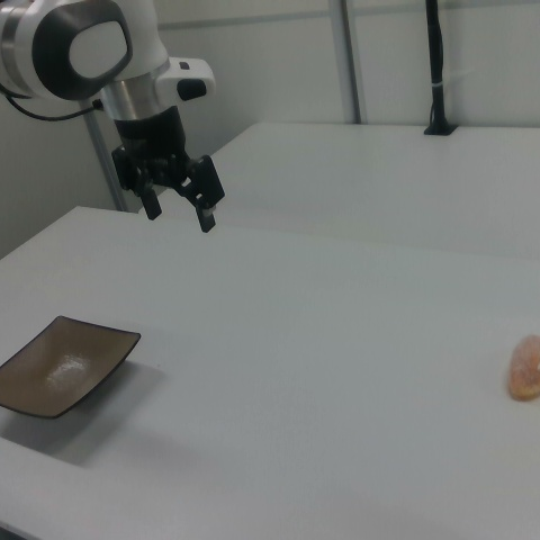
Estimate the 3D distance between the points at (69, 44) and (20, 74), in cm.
6.0
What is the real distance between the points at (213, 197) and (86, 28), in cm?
25.5
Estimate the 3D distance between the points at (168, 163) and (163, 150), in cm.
2.8
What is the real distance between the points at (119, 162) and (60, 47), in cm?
24.6
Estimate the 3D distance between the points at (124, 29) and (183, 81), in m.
0.10
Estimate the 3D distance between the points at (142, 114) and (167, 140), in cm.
4.6
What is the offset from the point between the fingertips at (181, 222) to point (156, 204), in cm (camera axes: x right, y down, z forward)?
-3.6, -2.5, 1.5
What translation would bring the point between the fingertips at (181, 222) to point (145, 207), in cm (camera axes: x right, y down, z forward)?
-4.8, -1.9, 0.1
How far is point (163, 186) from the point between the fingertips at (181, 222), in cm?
6.4
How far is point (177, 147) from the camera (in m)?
0.81
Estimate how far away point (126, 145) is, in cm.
80.3
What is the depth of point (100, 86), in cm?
68.2
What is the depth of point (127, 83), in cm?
73.7
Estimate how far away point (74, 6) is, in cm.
64.9
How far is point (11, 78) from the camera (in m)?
0.67
